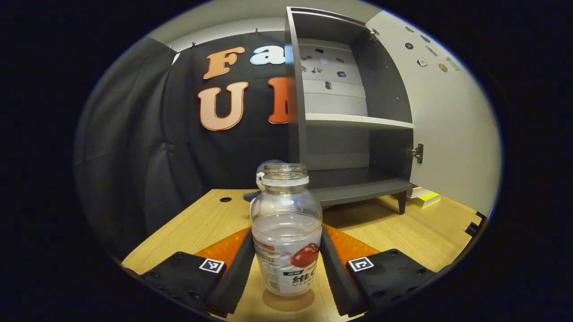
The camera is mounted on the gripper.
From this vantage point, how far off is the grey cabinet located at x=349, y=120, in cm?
roughly 27.7 centimetres
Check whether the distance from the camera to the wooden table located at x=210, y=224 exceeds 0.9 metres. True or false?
false
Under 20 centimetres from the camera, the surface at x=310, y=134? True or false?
false
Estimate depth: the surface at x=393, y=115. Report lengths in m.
roughly 0.381 metres
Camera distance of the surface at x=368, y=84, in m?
roughly 0.477 metres
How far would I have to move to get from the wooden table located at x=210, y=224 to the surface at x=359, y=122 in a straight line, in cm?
roughly 55.1 centimetres
